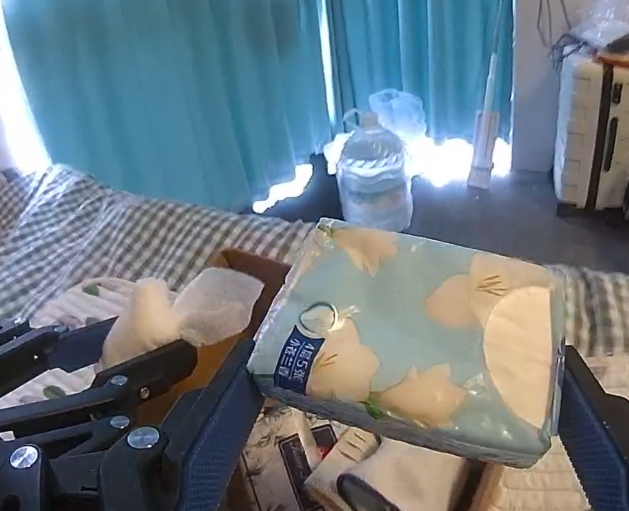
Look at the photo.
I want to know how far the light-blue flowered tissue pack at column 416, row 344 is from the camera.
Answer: 3.8 inches
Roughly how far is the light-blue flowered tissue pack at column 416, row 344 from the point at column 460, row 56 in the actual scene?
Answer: 77.8 inches
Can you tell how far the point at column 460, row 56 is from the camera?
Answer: 69.2 inches
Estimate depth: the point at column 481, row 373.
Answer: 3.5 inches
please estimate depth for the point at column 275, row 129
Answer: 70.2 inches
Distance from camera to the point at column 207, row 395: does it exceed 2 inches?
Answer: Yes
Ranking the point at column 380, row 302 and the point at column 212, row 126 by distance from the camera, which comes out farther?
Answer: The point at column 212, row 126
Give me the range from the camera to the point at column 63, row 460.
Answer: 3.0 inches
